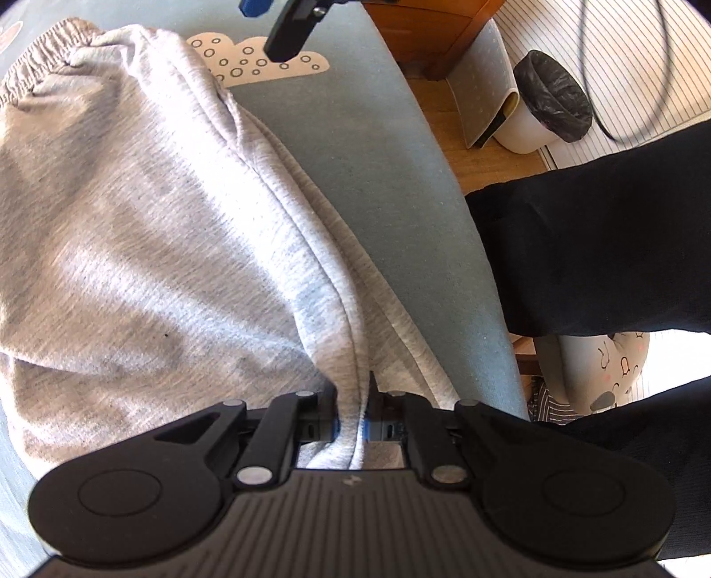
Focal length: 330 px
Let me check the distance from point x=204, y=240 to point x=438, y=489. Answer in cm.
~13.2 cm.
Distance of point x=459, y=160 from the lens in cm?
~90.4 cm.
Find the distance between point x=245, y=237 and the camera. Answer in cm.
~13.5 cm.
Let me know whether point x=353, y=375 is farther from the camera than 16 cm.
No.
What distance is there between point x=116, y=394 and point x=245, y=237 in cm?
~9.8 cm.
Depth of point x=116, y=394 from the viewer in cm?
~12.4 cm.
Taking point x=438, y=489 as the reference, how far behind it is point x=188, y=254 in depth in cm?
~8.0 cm.
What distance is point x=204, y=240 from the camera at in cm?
~13.7 cm.
